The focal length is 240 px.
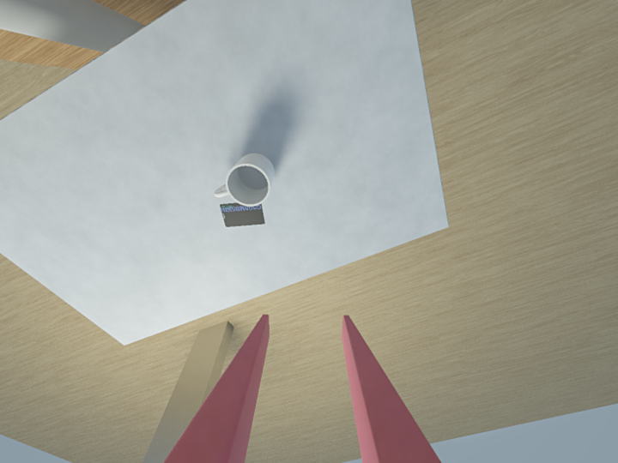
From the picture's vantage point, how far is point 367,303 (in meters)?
1.941

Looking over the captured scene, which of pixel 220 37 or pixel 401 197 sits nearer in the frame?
pixel 220 37

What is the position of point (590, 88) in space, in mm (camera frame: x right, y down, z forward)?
(1458, -739, 1231)

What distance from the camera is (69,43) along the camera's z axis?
18.04 inches

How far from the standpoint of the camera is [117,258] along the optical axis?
54.4 cm

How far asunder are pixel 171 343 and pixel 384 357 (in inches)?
77.54

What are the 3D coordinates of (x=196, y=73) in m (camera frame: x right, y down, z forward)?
(-0.178, -0.251, 0.378)

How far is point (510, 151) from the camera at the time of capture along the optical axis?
1.374m

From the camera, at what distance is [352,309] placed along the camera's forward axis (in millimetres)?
1965

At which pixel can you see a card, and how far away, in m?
(242, 214), 0.500 m

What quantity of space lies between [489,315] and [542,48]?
190.0cm

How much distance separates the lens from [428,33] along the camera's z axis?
1.095 meters

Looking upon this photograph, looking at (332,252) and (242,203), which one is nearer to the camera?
(242,203)

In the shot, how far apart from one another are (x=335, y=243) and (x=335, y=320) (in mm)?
1655

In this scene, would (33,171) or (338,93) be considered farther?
(33,171)

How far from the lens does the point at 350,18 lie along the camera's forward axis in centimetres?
35.1

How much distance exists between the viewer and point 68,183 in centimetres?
45.6

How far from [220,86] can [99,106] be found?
0.205 metres

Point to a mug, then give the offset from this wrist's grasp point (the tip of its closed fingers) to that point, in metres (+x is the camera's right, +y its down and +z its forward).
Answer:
(249,180), offset (-0.114, -0.147, 0.341)
